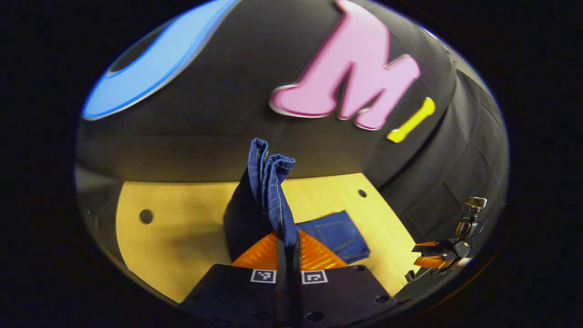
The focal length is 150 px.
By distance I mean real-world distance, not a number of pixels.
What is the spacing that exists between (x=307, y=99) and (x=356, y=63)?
131mm

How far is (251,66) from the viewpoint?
152mm

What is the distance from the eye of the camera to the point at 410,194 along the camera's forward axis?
822mm

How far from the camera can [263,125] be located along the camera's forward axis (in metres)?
0.265

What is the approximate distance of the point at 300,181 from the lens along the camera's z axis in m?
0.593

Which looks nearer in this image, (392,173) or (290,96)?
(290,96)

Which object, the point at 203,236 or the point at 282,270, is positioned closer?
the point at 282,270

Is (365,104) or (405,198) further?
(405,198)

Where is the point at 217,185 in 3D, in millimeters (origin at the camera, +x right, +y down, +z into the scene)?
(-246, 69, 439)

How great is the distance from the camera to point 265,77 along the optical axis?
17.5cm

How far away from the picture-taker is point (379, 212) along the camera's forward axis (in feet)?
1.870

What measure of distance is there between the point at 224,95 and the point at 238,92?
0.071 feet

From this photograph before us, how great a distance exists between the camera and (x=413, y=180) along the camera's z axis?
2.607ft

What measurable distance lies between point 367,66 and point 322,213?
0.515m

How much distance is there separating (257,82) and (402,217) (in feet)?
4.385

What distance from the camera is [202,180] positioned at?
39.1 cm

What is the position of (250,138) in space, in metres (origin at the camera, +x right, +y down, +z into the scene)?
(-0.084, -0.067, 0.285)

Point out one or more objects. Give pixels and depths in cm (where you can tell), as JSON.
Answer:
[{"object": "jeans", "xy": [268, 191]}, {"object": "table", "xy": [182, 228], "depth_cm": 28.4}]
